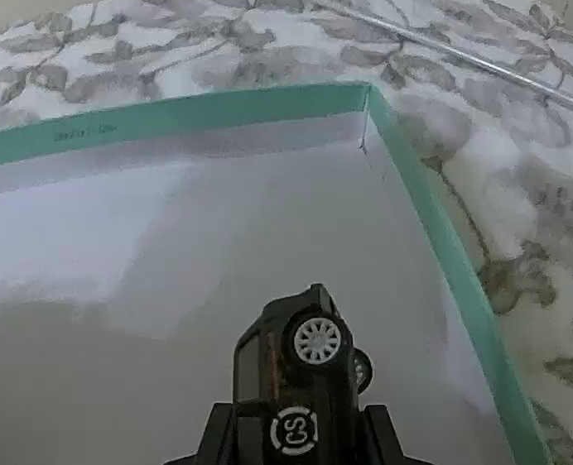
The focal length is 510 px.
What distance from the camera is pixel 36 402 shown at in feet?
0.444

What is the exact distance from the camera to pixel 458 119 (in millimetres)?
237

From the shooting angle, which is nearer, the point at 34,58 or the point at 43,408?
the point at 43,408

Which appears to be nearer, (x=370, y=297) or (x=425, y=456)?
(x=425, y=456)

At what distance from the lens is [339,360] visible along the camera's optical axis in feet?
0.321

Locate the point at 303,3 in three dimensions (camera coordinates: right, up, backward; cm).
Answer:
(1.1, 15.7, -32.4)

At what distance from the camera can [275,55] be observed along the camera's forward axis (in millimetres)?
272

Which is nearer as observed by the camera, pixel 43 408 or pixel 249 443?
pixel 249 443

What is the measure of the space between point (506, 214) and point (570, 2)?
332 millimetres

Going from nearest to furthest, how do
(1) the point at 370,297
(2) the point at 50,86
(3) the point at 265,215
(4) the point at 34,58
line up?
(1) the point at 370,297, (3) the point at 265,215, (2) the point at 50,86, (4) the point at 34,58

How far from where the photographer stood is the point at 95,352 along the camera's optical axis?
0.485 feet

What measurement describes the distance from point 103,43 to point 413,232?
0.752 feet

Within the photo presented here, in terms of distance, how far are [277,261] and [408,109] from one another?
116 millimetres

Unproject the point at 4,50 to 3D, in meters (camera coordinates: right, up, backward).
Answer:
(-0.191, 0.129, -0.295)

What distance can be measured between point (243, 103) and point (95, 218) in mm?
72

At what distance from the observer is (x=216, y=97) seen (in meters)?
0.193

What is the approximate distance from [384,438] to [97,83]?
240 mm

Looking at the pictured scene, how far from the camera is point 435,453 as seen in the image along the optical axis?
0.421 feet

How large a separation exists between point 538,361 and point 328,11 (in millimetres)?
257

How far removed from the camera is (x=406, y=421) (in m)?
0.135

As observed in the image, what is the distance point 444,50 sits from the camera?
0.936 ft

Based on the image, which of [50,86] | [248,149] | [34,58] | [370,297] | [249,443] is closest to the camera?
[249,443]

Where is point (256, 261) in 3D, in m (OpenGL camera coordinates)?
(-0.010, -0.010, -0.172)
